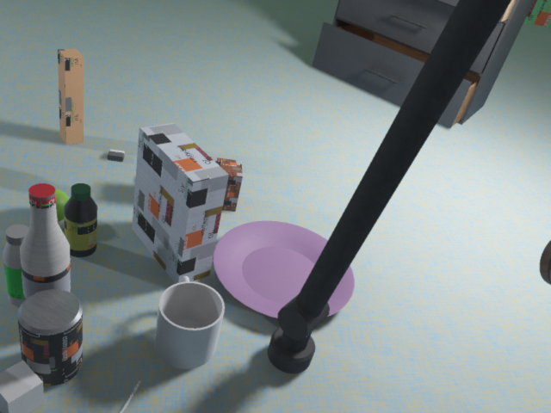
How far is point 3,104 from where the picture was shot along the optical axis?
3.996 feet

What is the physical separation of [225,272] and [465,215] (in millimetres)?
660

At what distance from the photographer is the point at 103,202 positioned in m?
1.005

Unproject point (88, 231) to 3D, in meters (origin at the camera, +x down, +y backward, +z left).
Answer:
(0.040, -0.850, 0.305)

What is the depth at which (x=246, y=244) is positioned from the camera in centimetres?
97.9

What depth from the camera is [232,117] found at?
141.7 centimetres

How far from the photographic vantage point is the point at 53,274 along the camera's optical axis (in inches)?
26.70

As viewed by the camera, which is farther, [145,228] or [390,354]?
[145,228]

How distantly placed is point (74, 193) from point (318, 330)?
446 millimetres

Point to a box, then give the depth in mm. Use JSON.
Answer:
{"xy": [177, 201], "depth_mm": 798}

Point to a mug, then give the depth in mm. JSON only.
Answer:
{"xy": [190, 313], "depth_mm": 803}

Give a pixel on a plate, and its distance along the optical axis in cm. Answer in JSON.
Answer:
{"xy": [273, 265], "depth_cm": 95.6}

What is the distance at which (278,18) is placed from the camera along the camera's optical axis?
2.290 meters

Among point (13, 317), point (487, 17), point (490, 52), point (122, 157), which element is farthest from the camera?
point (490, 52)

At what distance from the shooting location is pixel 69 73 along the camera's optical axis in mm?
1047

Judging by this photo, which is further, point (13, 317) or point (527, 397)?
point (527, 397)

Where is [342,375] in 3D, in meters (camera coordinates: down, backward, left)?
(0.257, -0.792, -0.101)

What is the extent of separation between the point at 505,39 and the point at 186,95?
1004 millimetres

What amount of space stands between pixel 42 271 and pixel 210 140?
0.681m

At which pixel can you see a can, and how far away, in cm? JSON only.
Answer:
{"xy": [52, 335], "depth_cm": 61.8}

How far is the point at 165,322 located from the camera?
2.308ft
